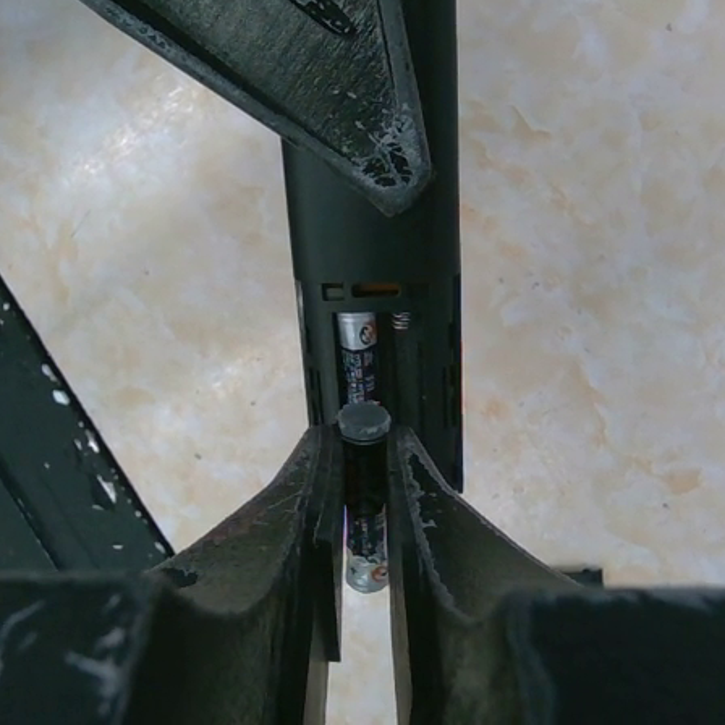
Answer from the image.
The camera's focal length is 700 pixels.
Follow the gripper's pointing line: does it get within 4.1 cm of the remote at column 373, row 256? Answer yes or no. yes
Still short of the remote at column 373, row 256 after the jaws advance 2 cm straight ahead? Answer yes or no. yes
